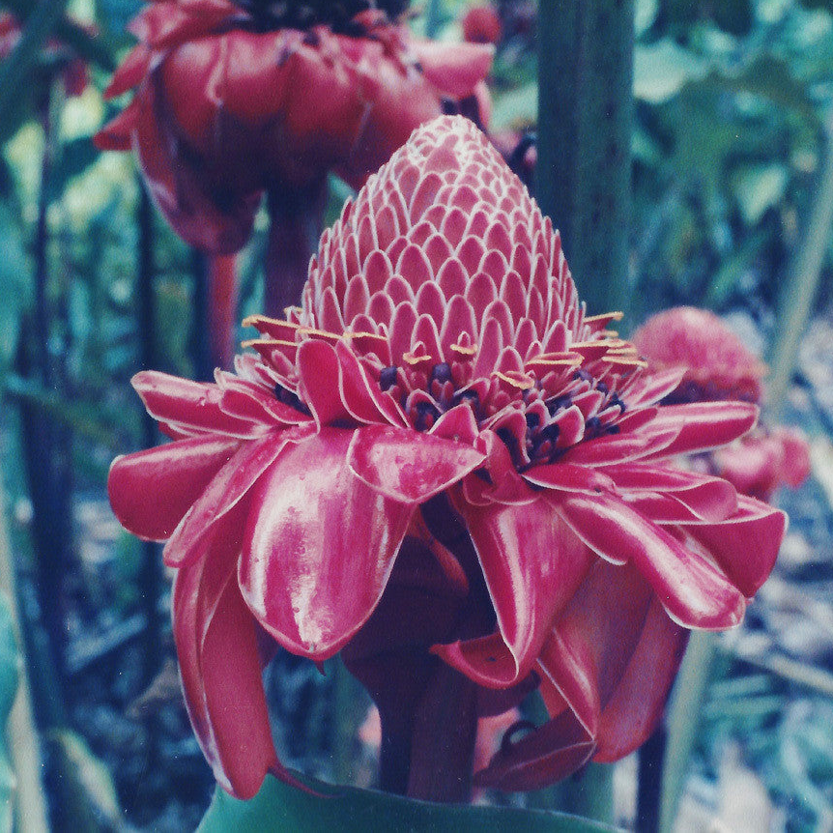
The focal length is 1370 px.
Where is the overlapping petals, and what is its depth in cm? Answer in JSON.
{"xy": [458, 460], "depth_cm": 26.6}
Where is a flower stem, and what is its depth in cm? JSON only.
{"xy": [444, 739], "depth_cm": 29.7}
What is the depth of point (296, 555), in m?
0.264
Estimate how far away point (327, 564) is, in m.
0.264
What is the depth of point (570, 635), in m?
0.278
